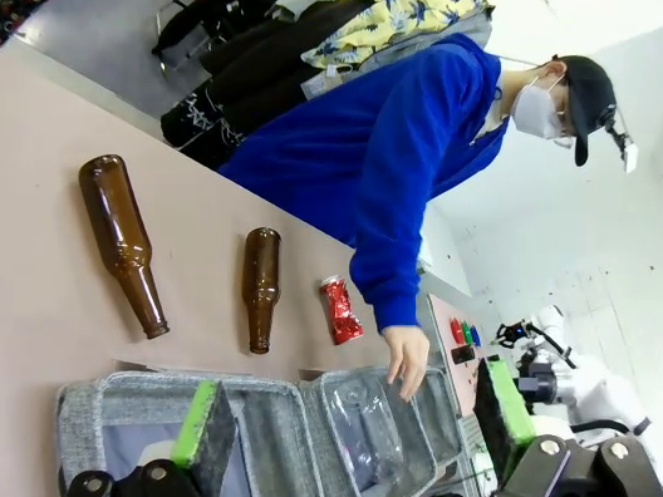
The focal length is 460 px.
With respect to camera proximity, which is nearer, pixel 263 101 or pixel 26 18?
pixel 26 18

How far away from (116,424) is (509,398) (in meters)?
0.377

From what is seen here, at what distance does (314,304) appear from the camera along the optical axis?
0.820 meters

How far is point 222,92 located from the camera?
1424mm

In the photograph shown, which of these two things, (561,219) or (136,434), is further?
(561,219)

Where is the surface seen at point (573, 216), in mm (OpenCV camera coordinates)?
(1952, -270, 3330)

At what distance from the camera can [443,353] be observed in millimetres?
1970

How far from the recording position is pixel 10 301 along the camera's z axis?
32.2 cm

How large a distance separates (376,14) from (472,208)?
2.568m

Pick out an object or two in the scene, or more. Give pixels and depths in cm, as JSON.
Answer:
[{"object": "red can", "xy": [339, 310], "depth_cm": 83.7}]

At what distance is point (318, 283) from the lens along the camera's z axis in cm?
86.6

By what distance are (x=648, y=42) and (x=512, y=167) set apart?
1429 mm

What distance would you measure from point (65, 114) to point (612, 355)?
3.502 meters

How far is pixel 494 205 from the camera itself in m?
3.486

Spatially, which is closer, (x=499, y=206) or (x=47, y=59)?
(x=47, y=59)

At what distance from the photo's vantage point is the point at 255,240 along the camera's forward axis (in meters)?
0.662

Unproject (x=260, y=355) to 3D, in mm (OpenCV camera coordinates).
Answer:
(-100, 150, 622)

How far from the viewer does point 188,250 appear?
56.7cm
